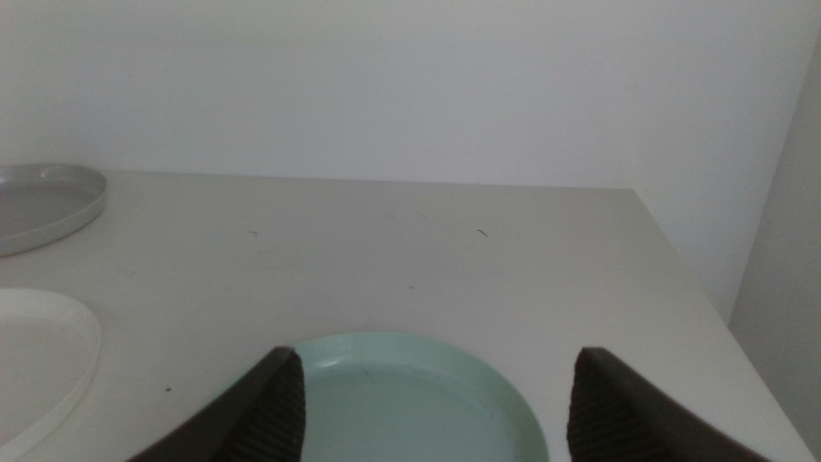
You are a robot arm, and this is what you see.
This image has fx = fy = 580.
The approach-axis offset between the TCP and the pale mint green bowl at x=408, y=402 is 18.7cm.
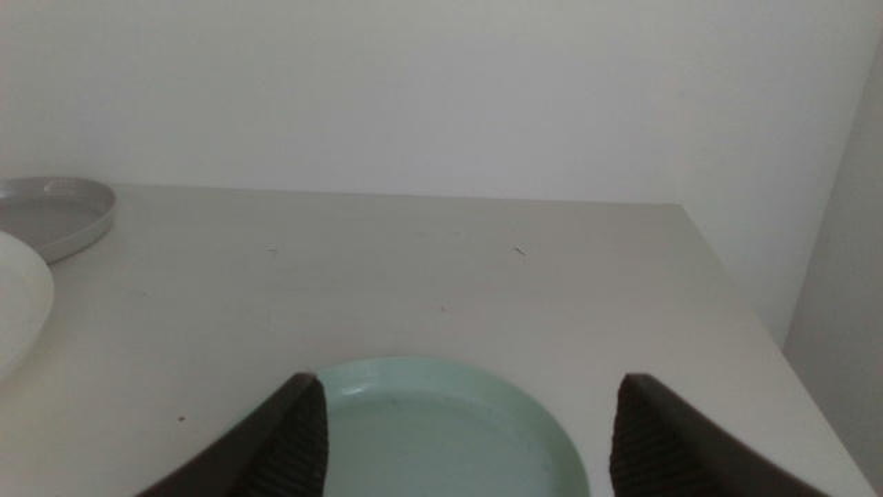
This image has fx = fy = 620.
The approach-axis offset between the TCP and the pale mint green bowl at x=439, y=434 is 18.5cm.
